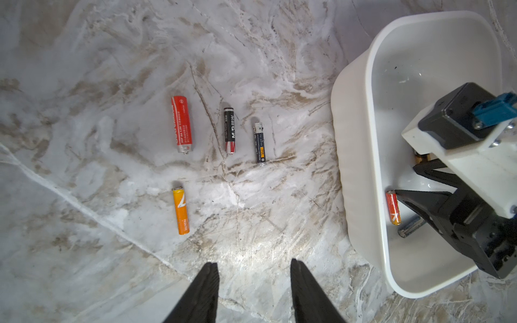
- side offset from the jaws to the orange battery at (178, 192): 2.9 inches to the left
- the orange battery at (178, 192) approach depth from the jaw tips: 3.3 inches
- required lateral move for the red battery at (180, 109): Left
- the red battery at (180, 109) up/down from approach axis (gripper frame): 2.3 inches up
- TCP to the red battery at (180, 109) along tool axis: 4.2 inches
- forward reach from the gripper tips to the small dark battery at (257, 127): 4.8 inches
